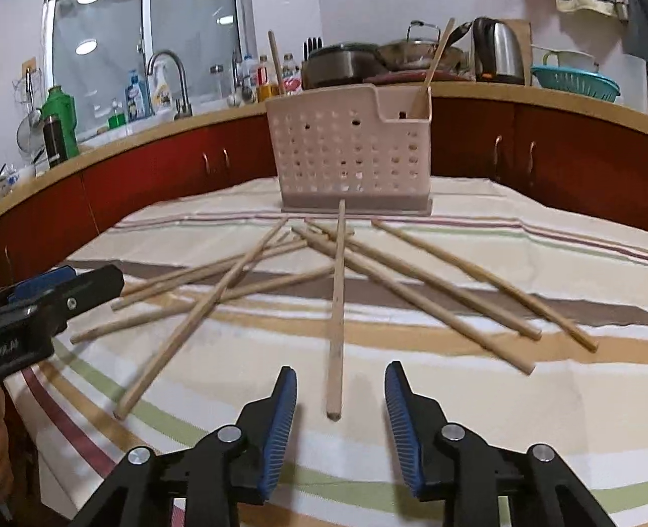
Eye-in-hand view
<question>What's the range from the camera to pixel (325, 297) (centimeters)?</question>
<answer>21.0</answer>
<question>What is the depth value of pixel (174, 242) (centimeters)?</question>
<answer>35.8</answer>
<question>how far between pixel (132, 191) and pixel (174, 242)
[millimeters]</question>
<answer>544</answer>
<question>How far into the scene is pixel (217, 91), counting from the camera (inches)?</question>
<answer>52.7</answer>
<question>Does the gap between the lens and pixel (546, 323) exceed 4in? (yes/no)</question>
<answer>yes</answer>
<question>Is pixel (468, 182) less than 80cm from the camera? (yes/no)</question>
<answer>yes</answer>
